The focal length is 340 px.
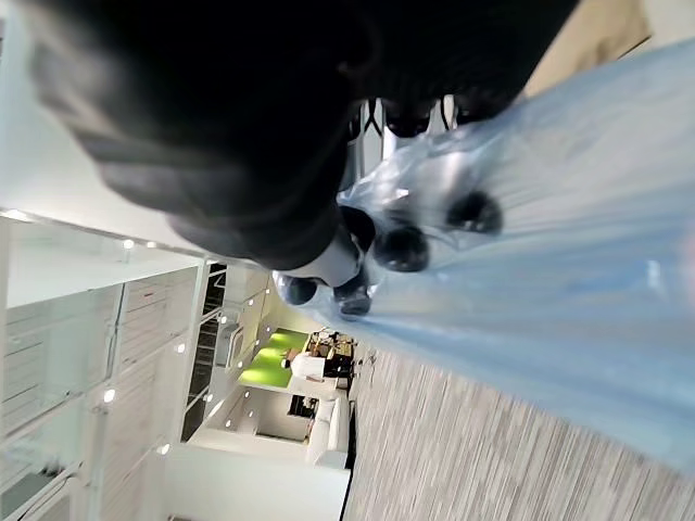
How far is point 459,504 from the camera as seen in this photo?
1366 millimetres

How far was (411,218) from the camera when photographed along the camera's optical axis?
103 mm

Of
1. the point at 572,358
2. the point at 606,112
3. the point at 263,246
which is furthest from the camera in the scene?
the point at 572,358

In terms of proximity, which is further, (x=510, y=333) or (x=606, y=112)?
(x=510, y=333)

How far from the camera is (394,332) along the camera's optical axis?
0.12 m

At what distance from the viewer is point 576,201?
0.09 meters

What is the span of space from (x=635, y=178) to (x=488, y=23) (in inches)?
2.72

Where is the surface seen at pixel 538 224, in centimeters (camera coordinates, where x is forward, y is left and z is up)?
(9.7, -5.8, 1.4)

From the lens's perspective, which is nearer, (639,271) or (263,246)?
(263,246)

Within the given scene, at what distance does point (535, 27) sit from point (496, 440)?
4.809ft

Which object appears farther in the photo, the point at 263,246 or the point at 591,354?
the point at 591,354

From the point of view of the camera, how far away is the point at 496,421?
1270 millimetres

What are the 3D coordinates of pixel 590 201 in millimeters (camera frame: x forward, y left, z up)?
(92, -70, 20)

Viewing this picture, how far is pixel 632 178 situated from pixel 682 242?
0.067 feet

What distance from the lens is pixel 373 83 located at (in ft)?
0.18

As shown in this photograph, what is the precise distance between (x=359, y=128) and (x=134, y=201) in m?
0.07

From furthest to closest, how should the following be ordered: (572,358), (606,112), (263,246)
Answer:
(572,358), (606,112), (263,246)

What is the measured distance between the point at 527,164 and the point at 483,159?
11 mm

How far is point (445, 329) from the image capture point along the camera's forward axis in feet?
0.39

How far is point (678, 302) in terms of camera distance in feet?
0.29

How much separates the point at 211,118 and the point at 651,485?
105.9 centimetres

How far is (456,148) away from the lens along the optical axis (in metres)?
0.10

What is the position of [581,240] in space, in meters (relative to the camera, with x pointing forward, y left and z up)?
(0.095, -0.069, 0.010)
